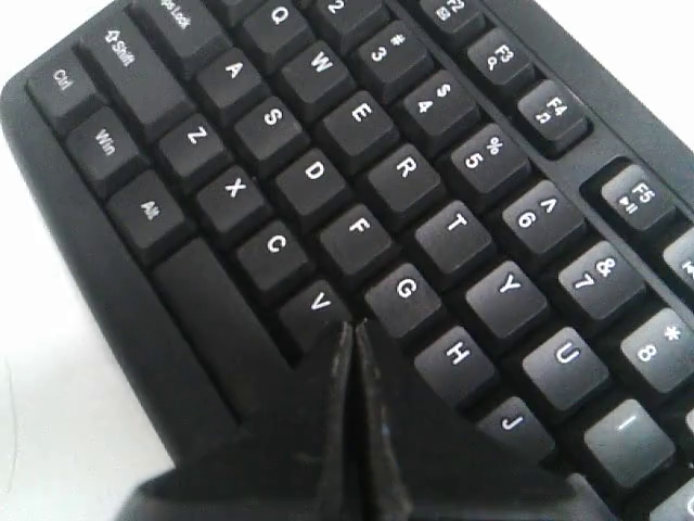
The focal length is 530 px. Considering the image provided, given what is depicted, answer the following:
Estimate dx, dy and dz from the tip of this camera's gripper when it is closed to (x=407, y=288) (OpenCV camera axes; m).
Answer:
(0.013, -0.022, 0.008)

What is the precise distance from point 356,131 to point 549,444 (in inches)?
3.37

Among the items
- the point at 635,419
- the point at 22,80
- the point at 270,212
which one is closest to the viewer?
the point at 635,419

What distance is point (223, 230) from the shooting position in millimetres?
137

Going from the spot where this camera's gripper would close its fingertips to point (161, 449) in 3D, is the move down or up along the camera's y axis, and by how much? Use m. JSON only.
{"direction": "down", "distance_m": 0.022}

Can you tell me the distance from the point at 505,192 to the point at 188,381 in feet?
0.300

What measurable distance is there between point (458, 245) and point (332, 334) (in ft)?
0.131

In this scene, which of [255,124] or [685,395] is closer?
[685,395]

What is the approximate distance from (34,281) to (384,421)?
0.129 metres

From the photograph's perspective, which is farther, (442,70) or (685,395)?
(442,70)

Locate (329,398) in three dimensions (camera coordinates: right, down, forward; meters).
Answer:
(-0.003, 0.025, 0.082)

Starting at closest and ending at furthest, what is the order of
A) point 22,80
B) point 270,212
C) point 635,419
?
point 635,419, point 270,212, point 22,80

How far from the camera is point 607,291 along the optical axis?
0.398ft

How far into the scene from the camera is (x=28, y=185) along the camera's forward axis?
6.12 inches

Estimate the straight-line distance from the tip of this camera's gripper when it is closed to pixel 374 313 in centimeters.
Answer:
1.8

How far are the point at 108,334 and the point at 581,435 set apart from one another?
11.8 cm

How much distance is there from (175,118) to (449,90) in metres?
0.074

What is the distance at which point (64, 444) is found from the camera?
14.7 centimetres

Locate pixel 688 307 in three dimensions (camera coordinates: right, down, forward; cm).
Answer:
(7.6, 1.5, 12.0)

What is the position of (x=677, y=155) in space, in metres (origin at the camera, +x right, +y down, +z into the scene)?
(0.079, -0.020, 0.129)

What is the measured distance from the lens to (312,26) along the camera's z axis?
0.149m

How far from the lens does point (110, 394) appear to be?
0.148 metres

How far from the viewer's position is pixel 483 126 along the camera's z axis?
0.135 m

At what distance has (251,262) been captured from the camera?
134 millimetres

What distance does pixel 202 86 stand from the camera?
147 mm

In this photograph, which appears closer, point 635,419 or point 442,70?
point 635,419

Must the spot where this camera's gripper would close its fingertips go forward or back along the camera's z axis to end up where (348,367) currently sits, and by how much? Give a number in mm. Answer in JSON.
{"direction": "back", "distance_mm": 24}
